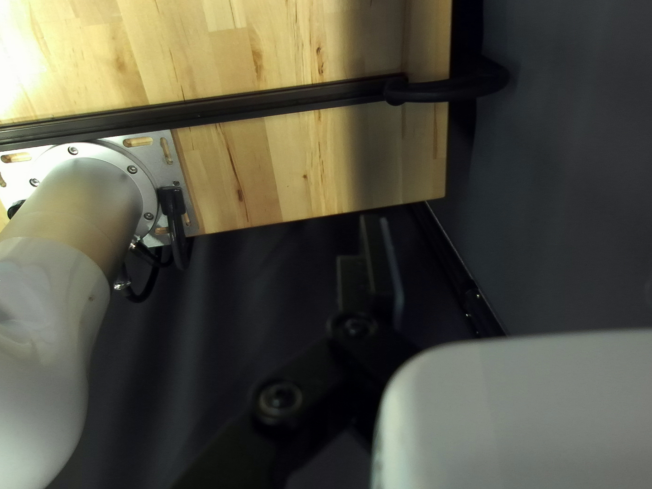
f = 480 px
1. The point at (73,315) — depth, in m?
0.320 m
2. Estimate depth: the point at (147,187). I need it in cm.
49.6 cm
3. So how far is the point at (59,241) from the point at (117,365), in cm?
38.1 cm
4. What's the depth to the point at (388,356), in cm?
9.4 cm
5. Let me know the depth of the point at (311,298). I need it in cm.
73.4 cm
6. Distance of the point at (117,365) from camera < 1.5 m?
Yep
